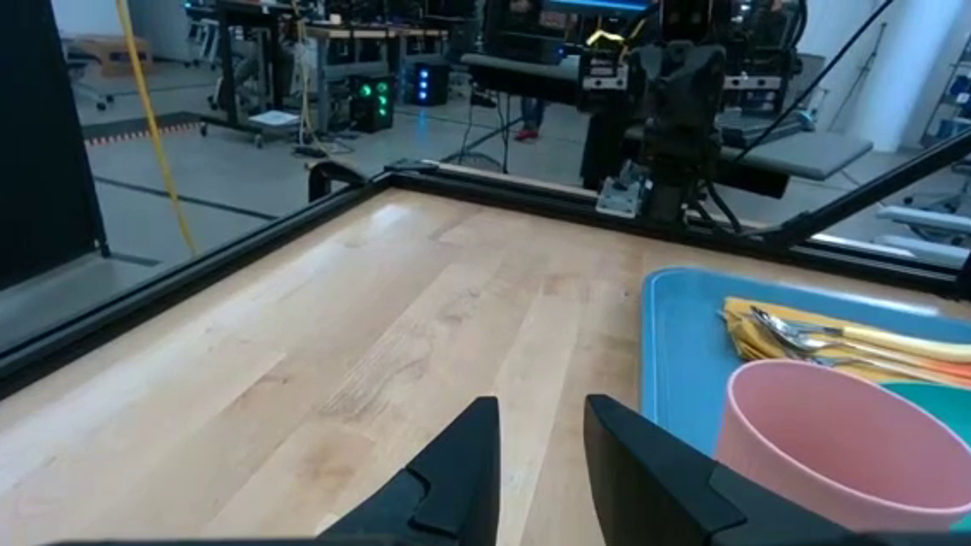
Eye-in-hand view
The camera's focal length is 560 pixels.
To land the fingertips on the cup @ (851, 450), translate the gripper 13.7 cm to the right, 7.2 cm down and 9.5 cm forward.
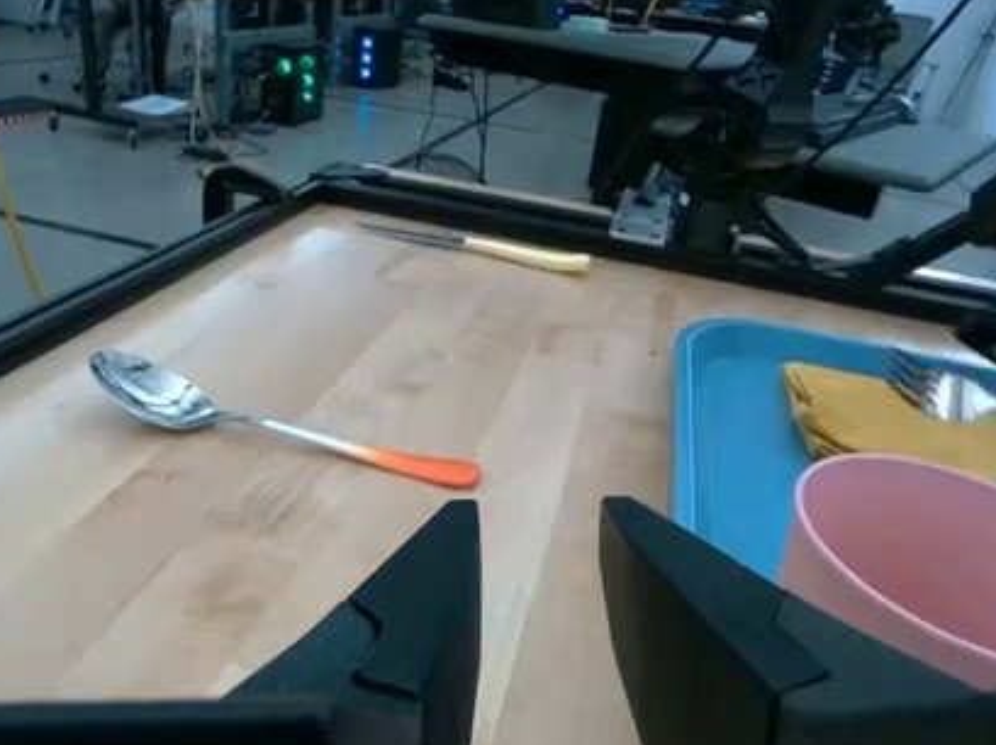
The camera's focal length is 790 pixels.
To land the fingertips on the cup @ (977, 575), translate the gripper 13.2 cm to the right, 6.8 cm down and 8.8 cm forward.
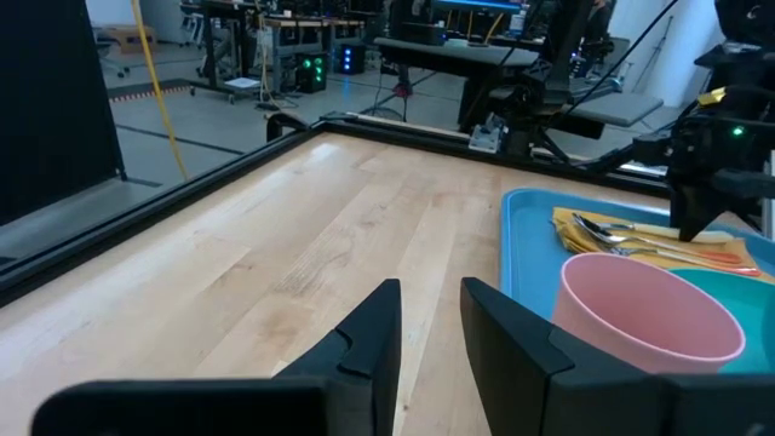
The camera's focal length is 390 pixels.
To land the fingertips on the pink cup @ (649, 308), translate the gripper 14.1 cm to the right, 7.0 cm down and 10.0 cm forward.
